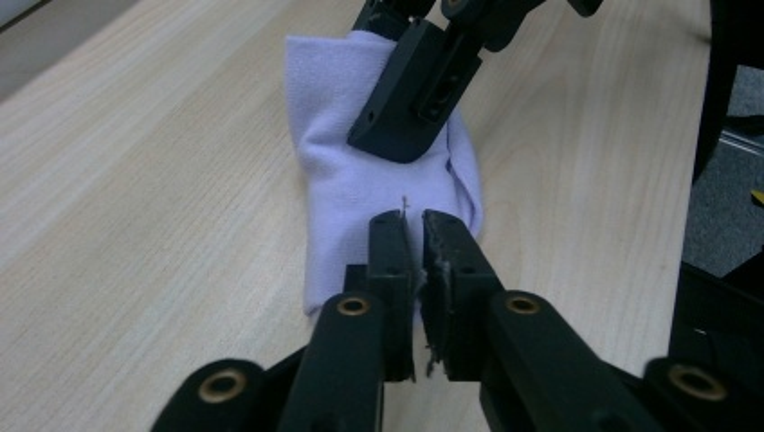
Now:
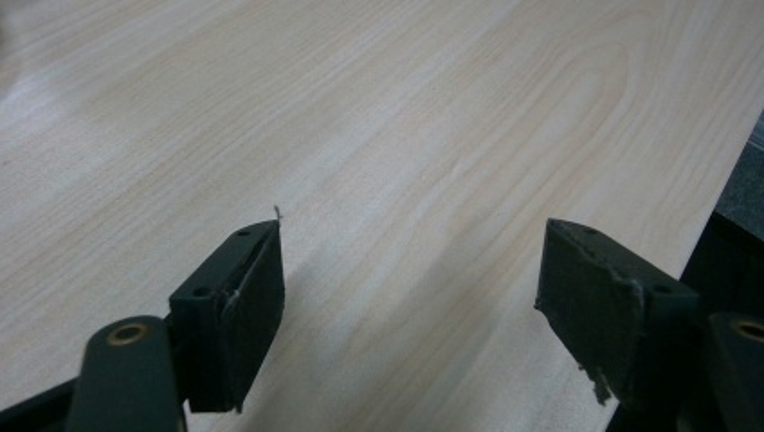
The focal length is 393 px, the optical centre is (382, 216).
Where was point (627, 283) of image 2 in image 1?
on the gripper
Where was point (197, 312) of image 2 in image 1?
on the gripper
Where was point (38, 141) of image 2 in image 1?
out of view
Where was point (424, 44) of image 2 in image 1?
[256, 275]
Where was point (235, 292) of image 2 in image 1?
on the gripper
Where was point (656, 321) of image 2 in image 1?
on the gripper
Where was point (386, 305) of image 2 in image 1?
out of view
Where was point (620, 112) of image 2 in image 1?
hidden
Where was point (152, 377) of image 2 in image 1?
on the gripper
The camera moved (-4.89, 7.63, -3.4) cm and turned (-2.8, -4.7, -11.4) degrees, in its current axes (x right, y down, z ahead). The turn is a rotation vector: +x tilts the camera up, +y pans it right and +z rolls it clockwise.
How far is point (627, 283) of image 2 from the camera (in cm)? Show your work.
In image 1: it moves with the camera, so can't triangulate
Estimated depth ≈ 6.7 cm
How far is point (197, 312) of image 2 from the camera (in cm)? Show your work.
In image 1: it moves with the camera, so can't triangulate
Estimated depth ≈ 6.2 cm
